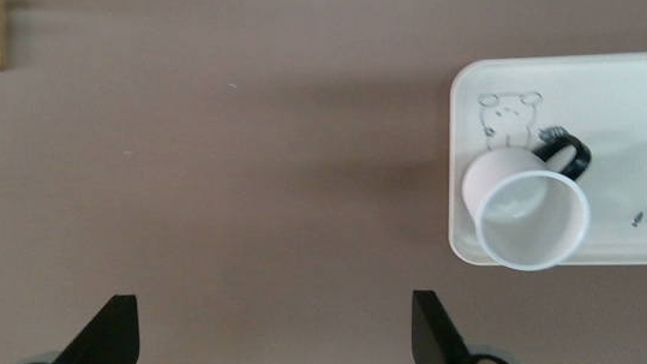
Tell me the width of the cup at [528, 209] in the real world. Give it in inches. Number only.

4

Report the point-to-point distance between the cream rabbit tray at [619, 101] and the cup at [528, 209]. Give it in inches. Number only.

5

